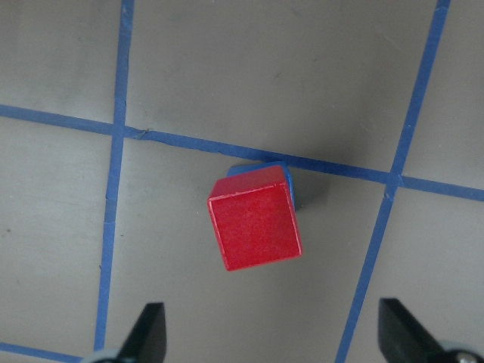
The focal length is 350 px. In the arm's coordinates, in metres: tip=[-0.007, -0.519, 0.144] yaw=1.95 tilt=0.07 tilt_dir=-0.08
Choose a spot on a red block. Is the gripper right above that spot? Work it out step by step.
Red block: at (251, 208)
Spot straight below the gripper: (265, 259)
Offset right in the picture ≈ -0.009 m
Offset up in the picture ≈ 0.032 m
Picture right, in the arm's axes = (cos(yaw), sin(yaw)) = (cos(1.95), sin(1.95)) = (-0.370, 0.929)
Picture up, in the arm's axes = (-sin(yaw), cos(yaw)) = (-0.929, -0.370)
Move = offset right × picture right + offset up × picture up = -0.009 × (-0.370, 0.929) + 0.032 × (-0.929, -0.370) = (-0.026, -0.020) m
Goal = tip + move = (-0.007, -0.519) + (-0.026, -0.020) = (-0.033, -0.539) m
Distance to move = √((-0.026)² + (-0.020)²) = 0.033 m
Lined up (within 0.02 m)? 0.033 ≥ 0.02, so no
